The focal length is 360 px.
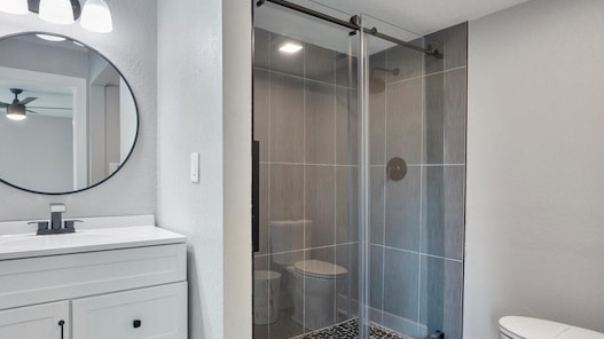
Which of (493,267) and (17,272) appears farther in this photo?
(493,267)

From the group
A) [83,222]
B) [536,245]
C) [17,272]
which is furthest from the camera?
[536,245]

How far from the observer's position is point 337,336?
83.1 inches

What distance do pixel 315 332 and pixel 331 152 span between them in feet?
3.58

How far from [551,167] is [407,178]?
762 mm

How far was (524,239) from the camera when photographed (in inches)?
82.9

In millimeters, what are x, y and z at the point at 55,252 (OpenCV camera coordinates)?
(-916, 309, 1268)

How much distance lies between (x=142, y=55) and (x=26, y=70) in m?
0.55

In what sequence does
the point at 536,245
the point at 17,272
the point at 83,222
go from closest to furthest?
the point at 17,272
the point at 83,222
the point at 536,245

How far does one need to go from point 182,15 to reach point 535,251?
7.39ft

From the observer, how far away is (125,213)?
188 centimetres

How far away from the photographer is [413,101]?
2.41m

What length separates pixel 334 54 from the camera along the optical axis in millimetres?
2145

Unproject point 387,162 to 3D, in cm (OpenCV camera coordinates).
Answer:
(54, -4, 229)

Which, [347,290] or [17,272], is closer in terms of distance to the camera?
[17,272]

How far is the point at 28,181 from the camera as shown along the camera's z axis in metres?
1.64

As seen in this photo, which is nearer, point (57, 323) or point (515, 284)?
point (57, 323)

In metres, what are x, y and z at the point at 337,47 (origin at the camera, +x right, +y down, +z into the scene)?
(0.20, -0.71, 2.14)

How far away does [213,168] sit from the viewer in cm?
140

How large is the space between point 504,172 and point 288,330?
1.59 meters

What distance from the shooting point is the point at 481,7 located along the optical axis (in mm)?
2183

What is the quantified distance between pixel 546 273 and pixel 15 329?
2490 mm

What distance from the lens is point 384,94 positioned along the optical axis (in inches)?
89.4
